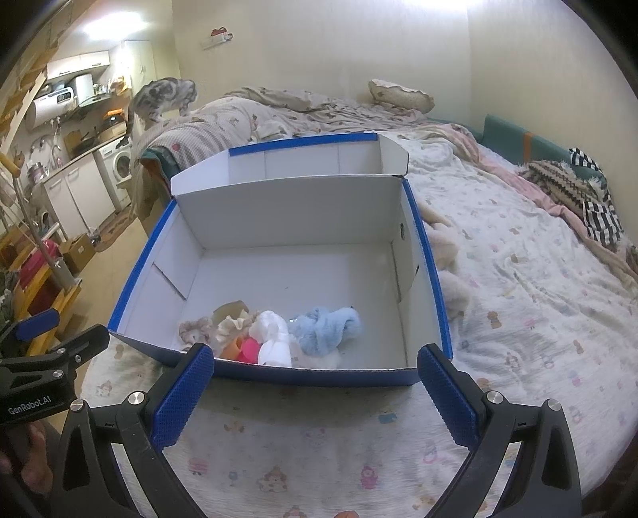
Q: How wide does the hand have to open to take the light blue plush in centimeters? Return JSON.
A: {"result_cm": 6.7}
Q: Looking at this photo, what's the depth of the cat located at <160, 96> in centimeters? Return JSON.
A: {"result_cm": 66.0}
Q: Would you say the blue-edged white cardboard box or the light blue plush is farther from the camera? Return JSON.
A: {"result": "blue-edged white cardboard box"}
